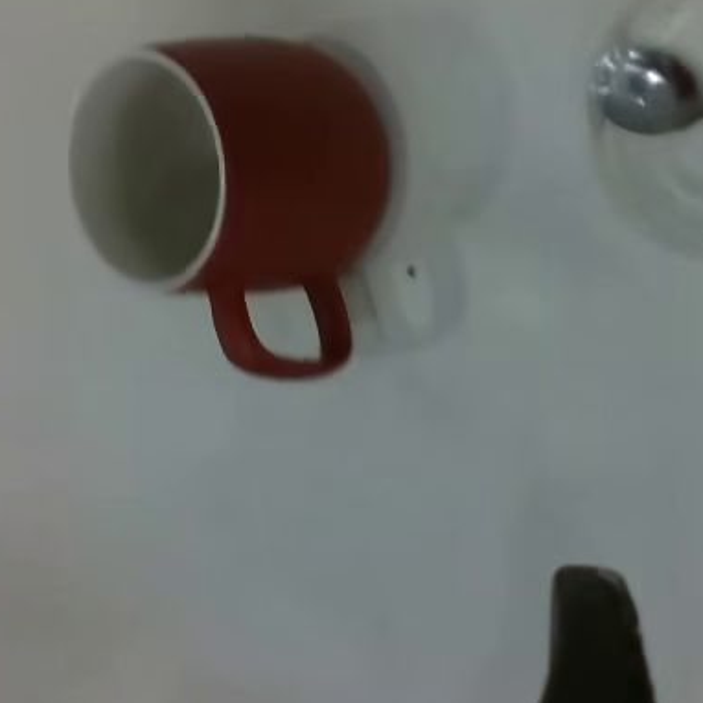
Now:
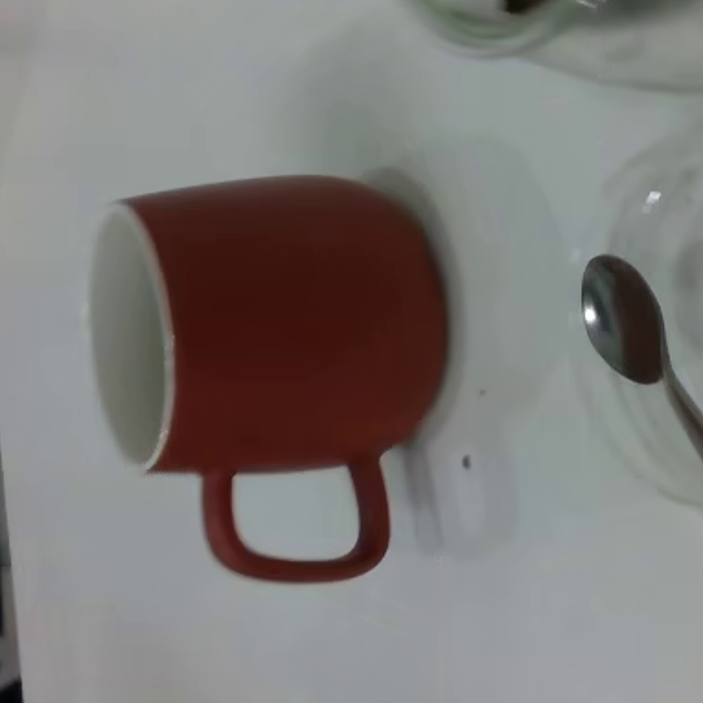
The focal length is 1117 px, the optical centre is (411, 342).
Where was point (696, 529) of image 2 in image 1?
[645, 278]
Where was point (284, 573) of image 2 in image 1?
[286, 370]
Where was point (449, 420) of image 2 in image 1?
[393, 243]
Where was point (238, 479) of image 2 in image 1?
[106, 350]
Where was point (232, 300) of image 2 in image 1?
[263, 126]
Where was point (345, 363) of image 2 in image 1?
[336, 186]
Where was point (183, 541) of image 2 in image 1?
[16, 430]
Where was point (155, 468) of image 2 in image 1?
[188, 279]
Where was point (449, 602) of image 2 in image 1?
[392, 396]
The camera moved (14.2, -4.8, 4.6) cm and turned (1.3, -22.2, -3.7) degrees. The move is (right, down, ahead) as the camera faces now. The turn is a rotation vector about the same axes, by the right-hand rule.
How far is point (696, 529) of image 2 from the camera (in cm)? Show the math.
In image 1: (645, 278)
Lens distortion: small
Without the rotation = (645, 278) rotated by (-1.3, 22.2, 3.7) degrees = (1168, 328)
Disparity in x = 1168 − 696 = 472 px
Pixels from centre = 1168 − 411 = 757 px
Depth = (focal length × move right − pixels from centre × move ahead) / disparity = (1117 × 14.2 − 757 × 4.6) / 472 = (15861.4 − 3482.2) / 472 = 12379.2 / 472 = 26.2 cm
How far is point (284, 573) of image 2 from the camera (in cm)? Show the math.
In image 1: (286, 370)
Lens distortion: small
Without the rotation = (286, 370) rotated by (-1.3, 22.2, 3.7) degrees = (725, 403)
Disparity in x = 725 − 284 = 441 px
Pixels from centre = 725 − 411 = 314 px
Depth = (focal length × move right − pixels from centre × move ahead) / disparity = (1117 × 14.2 − 314 × 4.6) / 441 = (15861.4 − 1444.4) / 441 = 14417 / 441 = 32.7 cm
